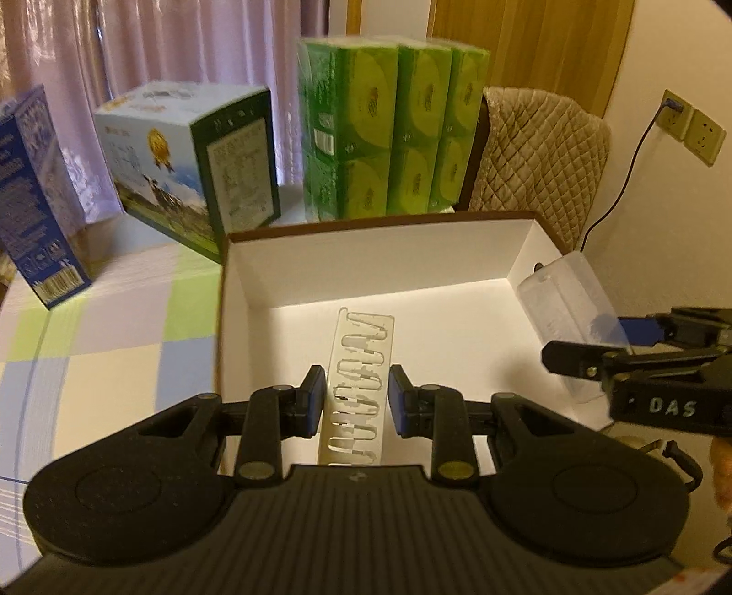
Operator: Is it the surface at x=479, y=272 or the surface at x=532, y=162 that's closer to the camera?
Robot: The surface at x=479, y=272.
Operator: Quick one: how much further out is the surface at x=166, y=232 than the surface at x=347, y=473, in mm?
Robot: 394 millimeters.
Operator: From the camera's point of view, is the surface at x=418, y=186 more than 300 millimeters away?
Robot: Yes.
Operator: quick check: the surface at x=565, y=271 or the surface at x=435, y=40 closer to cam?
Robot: The surface at x=565, y=271.
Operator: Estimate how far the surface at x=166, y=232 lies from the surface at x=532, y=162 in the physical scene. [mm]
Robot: 658 millimeters.
